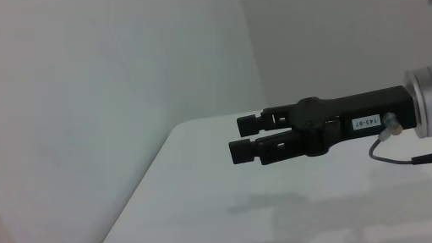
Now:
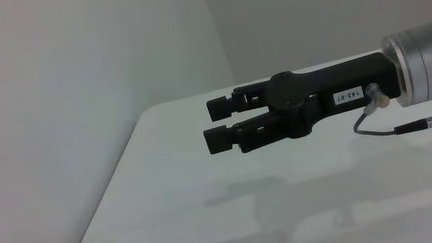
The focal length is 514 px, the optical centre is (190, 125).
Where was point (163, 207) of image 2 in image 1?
[185, 211]
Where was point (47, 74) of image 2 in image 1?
[92, 78]
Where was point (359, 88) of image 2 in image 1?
[377, 116]
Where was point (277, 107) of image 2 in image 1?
[298, 126]
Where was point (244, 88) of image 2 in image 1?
[273, 109]
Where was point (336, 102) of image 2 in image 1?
[355, 128]
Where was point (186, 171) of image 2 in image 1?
[210, 181]
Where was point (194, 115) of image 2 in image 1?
[222, 130]
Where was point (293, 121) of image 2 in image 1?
[311, 140]
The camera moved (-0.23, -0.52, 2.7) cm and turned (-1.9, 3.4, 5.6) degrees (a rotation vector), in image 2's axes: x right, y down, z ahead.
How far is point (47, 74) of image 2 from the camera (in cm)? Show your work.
In image 1: (92, 78)
Lens distortion: small
Without the rotation = (92, 78) rotated by (1.9, -3.4, -5.6) degrees = (55, 71)
Disparity in x = 55 - 47 = 8 px, too small to triangulate
Estimated depth ~ 40.7 cm
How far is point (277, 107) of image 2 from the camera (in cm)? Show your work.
In image 1: (298, 126)
Lens distortion: small
Without the rotation = (298, 126) rotated by (1.9, -3.4, -5.6) degrees = (265, 100)
Disparity in x = 265 - 277 = -12 px
Pixels from centre = 265 - 190 = 75 px
Depth = (focal length * move right - pixels from centre * move ahead) / disparity = (514 * (-0.23) - 75 * 2.7) / (-12) = (-118.22 - 202.5) / (-12) = -320.72 / (-12) = 26.7 cm
